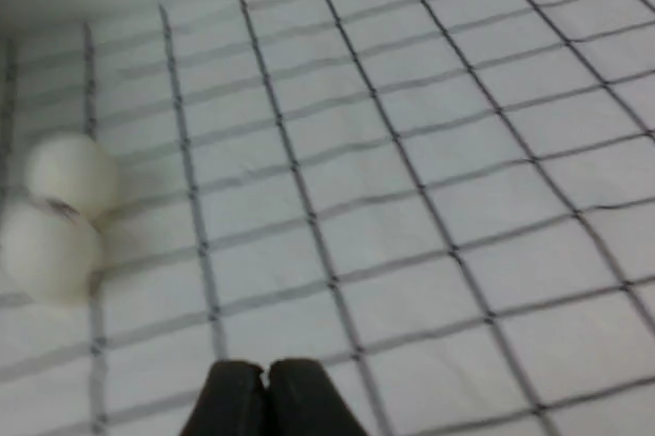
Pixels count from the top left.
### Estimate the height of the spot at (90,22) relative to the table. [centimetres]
Approximately 0.0cm

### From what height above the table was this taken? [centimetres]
Approximately 25.5cm

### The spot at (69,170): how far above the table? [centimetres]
Approximately 3.5cm

